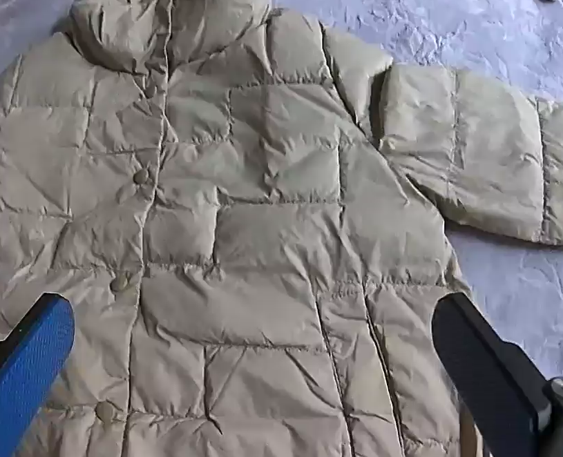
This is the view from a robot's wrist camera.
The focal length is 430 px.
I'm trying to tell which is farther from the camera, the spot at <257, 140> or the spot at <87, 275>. the spot at <257, 140>
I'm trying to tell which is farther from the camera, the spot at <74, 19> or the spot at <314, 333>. the spot at <74, 19>
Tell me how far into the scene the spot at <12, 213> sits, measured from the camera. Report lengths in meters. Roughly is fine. 0.35 m
